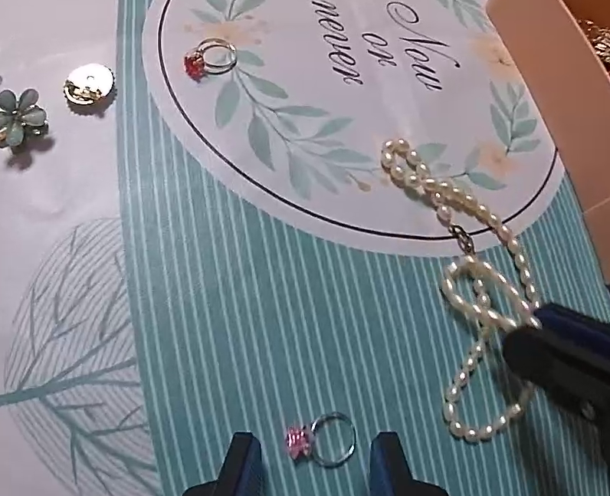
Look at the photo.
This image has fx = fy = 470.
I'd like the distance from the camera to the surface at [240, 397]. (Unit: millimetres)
around 137 millimetres
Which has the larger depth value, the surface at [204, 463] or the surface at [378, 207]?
the surface at [378, 207]
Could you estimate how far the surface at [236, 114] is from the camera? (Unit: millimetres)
around 170 millimetres
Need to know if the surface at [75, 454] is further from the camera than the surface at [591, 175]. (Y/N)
N
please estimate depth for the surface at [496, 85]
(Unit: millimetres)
around 209 millimetres
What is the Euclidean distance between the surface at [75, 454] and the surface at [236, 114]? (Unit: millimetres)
around 129 millimetres
